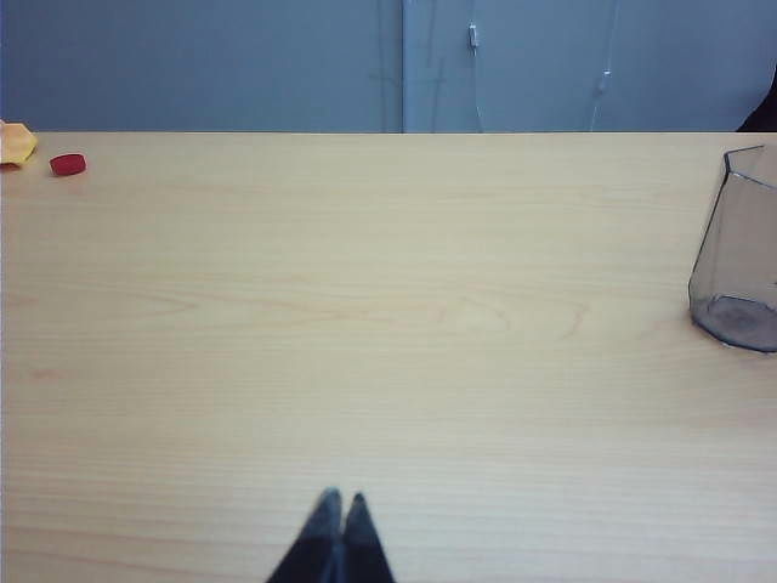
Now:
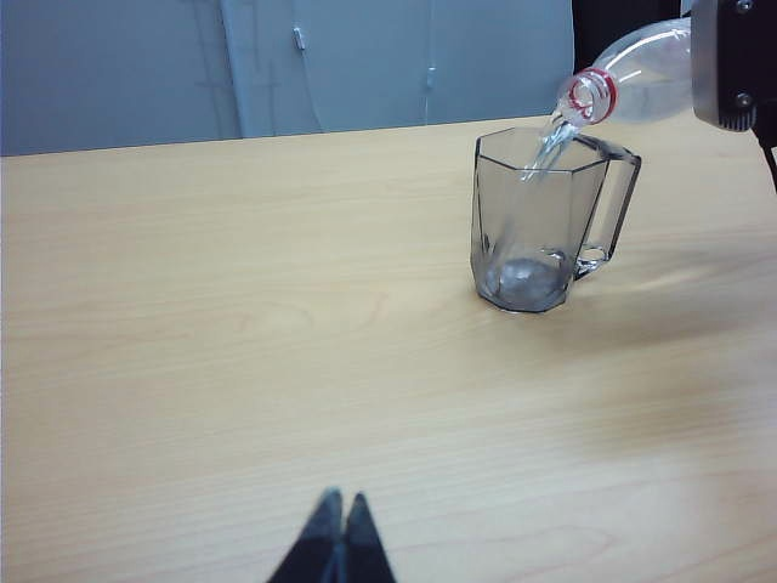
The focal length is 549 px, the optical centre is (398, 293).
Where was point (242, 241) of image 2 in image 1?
[434, 233]
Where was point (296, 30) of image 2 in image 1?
[472, 28]
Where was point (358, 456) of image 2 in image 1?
[567, 473]
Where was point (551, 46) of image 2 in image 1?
[747, 57]
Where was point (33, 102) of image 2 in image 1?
[226, 84]
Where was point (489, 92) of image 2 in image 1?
[668, 102]
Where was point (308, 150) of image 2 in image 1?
[495, 148]
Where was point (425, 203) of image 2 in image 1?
[623, 215]
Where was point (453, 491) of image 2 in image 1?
[676, 533]
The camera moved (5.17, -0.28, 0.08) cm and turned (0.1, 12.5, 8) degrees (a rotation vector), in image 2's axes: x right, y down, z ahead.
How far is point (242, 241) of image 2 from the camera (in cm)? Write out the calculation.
Same point in image 1: (434, 233)
Lens distortion: small
Corrected for the turn = (434, 233) rotated by (-0.1, -12.5, -8) degrees = (305, 237)
Parallax in x = 305 - 242 = 63 px
Pixels from centre = 305 - 398 = -93 px
Depth = (focal length * move right - pixels from centre * move ahead) / parallax = (549 * 5.17 - (-93) * 0.08) / 63 = (2838.33 - (-7.44)) / 63 = 2845.77 / 63 = 45.2 cm
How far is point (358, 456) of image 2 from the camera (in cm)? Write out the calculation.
Same point in image 1: (567, 473)
Lens distortion: small
Corrected for the turn = (567, 473) rotated by (-0.1, -12.5, -8) degrees = (465, 450)
Parallax in x = 465 - 358 = 107 px
Pixels from centre = 465 - 398 = 67 px
Depth = (focal length * move right - pixels from centre * move ahead) / parallax = (549 * 5.17 - 67 * 0.08) / 107 = (2838.33 - 5.36) / 107 = 2832.97 / 107 = 26.5 cm
